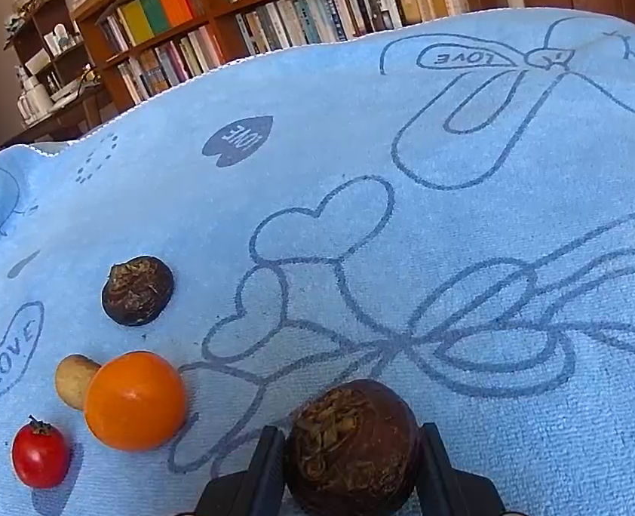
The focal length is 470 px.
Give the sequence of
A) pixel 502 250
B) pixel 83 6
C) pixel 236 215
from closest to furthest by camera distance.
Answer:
pixel 502 250 → pixel 236 215 → pixel 83 6

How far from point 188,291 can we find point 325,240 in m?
0.075

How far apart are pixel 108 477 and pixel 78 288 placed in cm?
15.5

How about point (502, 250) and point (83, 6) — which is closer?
point (502, 250)

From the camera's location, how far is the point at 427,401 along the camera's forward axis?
0.141 m

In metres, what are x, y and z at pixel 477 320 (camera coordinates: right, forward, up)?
(0.057, 0.158, -0.022)

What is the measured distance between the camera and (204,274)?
237 millimetres

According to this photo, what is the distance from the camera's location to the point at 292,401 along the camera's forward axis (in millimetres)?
159

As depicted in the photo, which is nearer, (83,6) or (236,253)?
(236,253)

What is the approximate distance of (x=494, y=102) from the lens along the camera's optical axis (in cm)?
26.5

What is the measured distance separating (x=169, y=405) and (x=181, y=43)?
67.53 inches

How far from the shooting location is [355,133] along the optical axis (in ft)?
0.982

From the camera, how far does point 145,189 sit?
35.8cm

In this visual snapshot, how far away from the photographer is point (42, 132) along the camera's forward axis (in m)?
1.987

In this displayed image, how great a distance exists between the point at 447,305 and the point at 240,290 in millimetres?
97

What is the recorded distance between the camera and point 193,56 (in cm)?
157.0

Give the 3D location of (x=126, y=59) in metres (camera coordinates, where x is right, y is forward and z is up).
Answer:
(-0.832, 1.774, 0.879)

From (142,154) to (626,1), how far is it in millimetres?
1138

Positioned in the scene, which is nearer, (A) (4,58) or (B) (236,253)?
(B) (236,253)

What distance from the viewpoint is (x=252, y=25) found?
1.347 m

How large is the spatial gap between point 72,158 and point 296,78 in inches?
11.58

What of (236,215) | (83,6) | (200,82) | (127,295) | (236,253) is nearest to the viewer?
(127,295)

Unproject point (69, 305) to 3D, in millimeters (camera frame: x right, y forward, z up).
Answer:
(-160, 266, -26)
